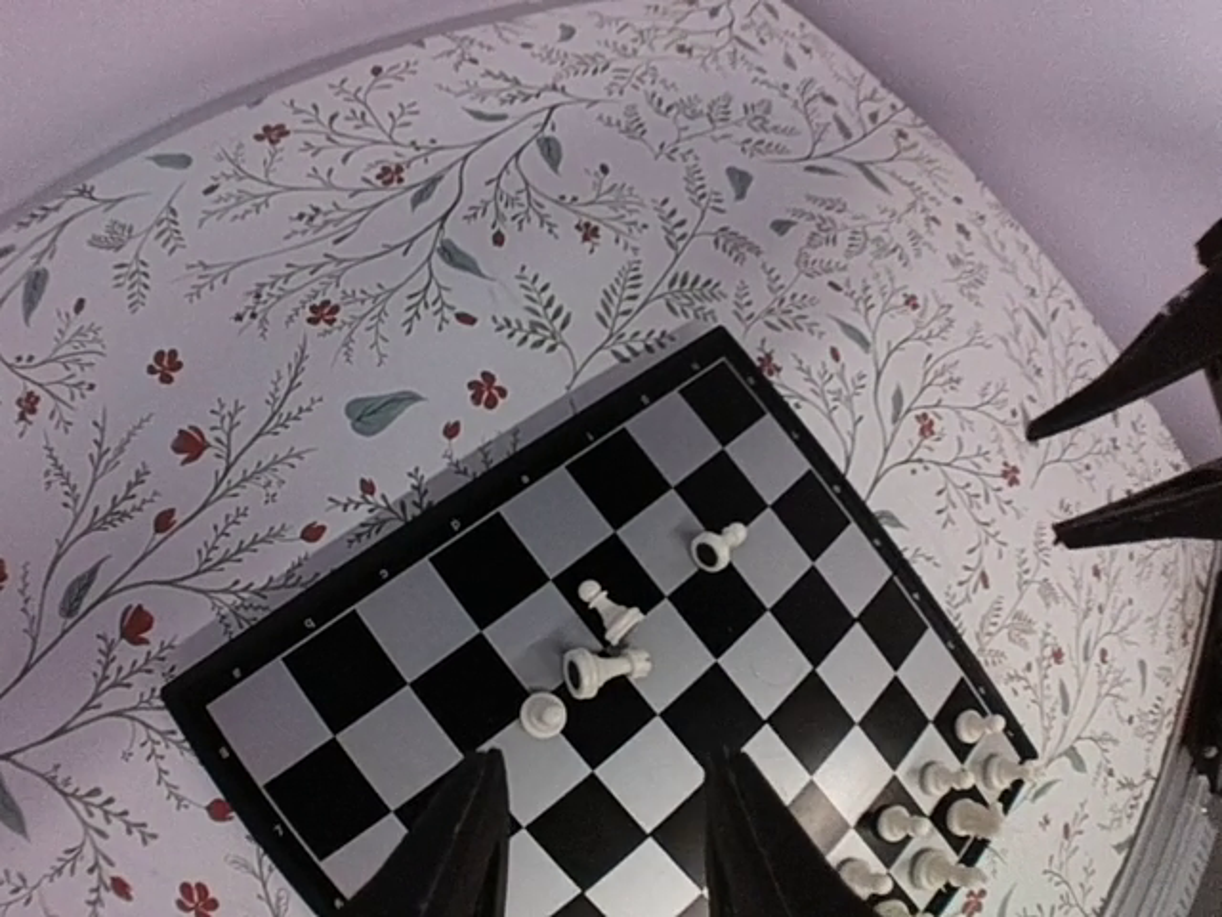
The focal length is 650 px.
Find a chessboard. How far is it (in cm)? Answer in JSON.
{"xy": [812, 658], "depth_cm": 24.9}
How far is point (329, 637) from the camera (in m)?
0.201
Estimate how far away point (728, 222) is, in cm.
35.4
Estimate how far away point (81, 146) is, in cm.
25.5
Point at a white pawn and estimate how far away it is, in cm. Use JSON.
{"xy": [587, 669], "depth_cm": 20.7}
